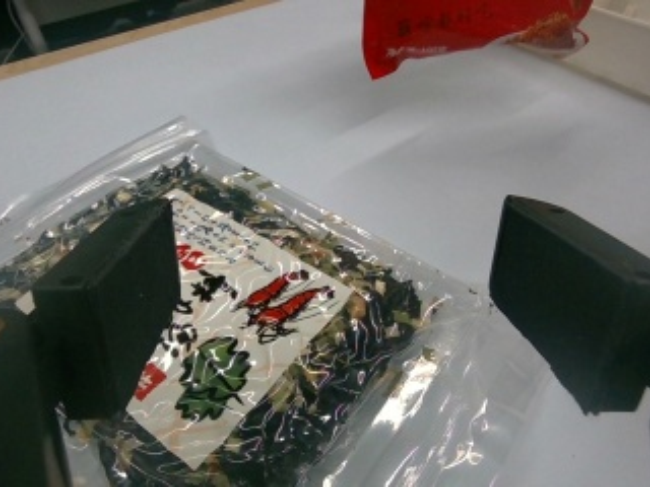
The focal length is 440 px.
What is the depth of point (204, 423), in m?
0.16
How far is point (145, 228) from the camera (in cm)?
9.3
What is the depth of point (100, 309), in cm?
7.3
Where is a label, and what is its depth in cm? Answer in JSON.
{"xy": [258, 299], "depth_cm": 19.8}
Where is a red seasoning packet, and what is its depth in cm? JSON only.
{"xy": [415, 29], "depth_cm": 25.6}
